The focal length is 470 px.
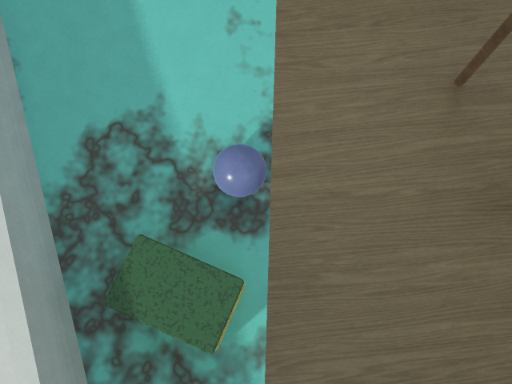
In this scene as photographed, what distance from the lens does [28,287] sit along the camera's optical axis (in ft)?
1.019

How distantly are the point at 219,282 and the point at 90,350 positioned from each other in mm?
120

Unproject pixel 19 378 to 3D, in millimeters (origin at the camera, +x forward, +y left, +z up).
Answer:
(285, 145, -114)

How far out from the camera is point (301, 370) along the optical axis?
1121 mm

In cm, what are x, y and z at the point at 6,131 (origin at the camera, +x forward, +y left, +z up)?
(35.9, 19.3, 4.7)

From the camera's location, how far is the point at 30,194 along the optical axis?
36.4 cm

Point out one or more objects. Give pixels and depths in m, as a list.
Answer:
- sponge (175, 294): 0.332 m

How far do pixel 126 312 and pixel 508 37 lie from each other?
4.636 ft

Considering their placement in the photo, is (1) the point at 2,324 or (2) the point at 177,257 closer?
(2) the point at 177,257

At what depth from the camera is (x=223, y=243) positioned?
0.381m

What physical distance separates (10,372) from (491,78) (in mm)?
1362

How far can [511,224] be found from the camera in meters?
1.209

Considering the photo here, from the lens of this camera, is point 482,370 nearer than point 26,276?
No

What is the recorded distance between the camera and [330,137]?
1272 millimetres

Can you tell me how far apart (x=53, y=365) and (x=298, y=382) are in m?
0.905

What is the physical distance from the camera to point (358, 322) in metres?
1.148

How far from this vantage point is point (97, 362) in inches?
14.09

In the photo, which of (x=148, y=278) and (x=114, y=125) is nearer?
(x=148, y=278)
